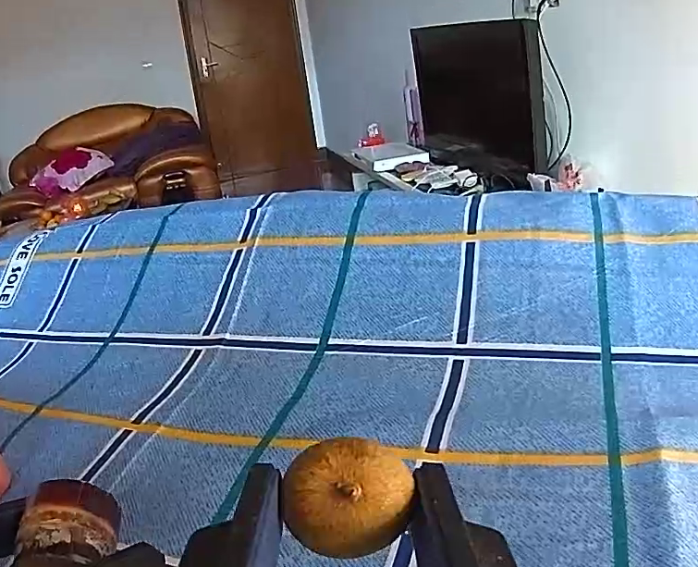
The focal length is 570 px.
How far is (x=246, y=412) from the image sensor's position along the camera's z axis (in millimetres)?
278

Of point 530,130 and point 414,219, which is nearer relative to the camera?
point 414,219

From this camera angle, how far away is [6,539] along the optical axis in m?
0.15

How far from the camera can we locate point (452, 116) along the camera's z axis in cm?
190.6

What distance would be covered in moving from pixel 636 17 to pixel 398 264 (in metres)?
1.24

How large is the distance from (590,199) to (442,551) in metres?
0.31

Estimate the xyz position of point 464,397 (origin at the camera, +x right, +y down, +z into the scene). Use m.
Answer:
(0.056, 0.054, 0.268)

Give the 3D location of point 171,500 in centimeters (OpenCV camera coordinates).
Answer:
(-7.7, 9.3, 22.4)

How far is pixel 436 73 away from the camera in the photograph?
1.93 m

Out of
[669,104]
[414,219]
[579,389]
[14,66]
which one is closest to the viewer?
[579,389]

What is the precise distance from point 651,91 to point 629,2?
0.23 meters

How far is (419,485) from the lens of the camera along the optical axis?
0.11 meters

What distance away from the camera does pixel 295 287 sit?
0.35 meters

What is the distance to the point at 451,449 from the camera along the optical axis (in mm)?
234

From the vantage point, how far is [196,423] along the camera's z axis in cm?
27.7

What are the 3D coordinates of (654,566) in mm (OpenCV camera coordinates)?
(105, 93, 155)

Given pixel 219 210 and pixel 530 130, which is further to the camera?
pixel 530 130

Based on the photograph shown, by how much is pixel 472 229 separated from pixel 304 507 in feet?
0.87

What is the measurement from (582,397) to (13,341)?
0.40 metres

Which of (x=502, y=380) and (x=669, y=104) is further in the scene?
(x=669, y=104)

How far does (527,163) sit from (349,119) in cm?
239.1

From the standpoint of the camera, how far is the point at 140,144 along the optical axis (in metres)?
3.44

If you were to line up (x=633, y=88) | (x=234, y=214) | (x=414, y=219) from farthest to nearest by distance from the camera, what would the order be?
(x=633, y=88), (x=234, y=214), (x=414, y=219)
